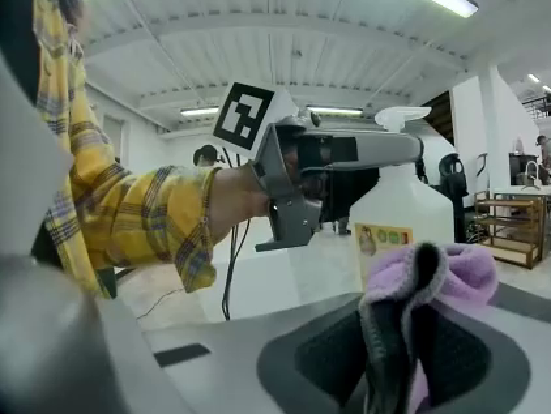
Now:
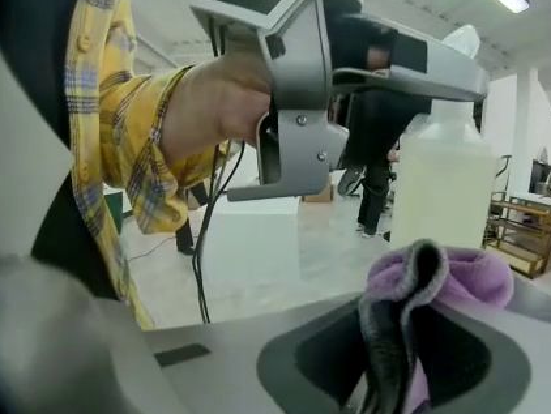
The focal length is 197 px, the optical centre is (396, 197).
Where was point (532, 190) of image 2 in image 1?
[513, 182]
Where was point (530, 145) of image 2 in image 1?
[503, 140]
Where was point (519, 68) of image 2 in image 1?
[478, 69]
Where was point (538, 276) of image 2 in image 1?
[536, 264]
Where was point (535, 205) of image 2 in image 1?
[520, 197]
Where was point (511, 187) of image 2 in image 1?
[493, 184]
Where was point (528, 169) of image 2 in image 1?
[505, 163]
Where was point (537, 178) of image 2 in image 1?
[516, 170]
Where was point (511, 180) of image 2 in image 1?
[491, 177]
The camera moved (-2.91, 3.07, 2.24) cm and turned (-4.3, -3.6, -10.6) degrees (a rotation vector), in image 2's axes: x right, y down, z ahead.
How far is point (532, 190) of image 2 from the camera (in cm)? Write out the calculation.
Same point in image 1: (513, 182)
Lens distortion: too large to triangulate
Depth by eye ≈ 269.3 cm
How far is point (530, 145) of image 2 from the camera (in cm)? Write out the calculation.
Same point in image 1: (503, 140)
Lens distortion: too large to triangulate
Depth by eye ≈ 230.4 cm
